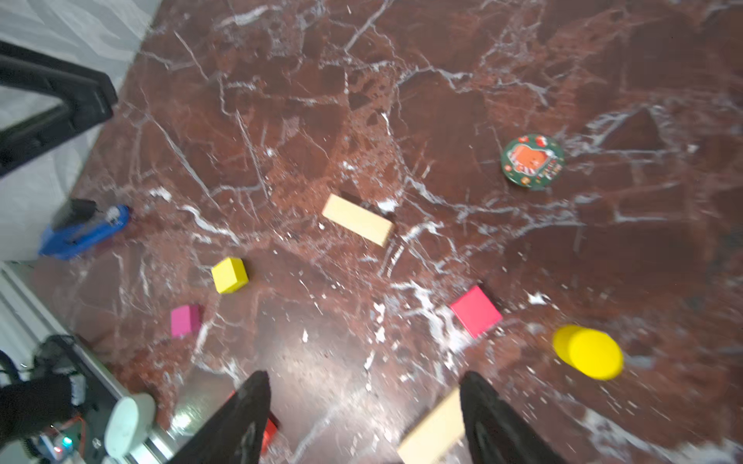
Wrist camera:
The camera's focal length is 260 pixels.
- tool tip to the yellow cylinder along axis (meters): 0.066
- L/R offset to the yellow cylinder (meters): 0.162 to the right
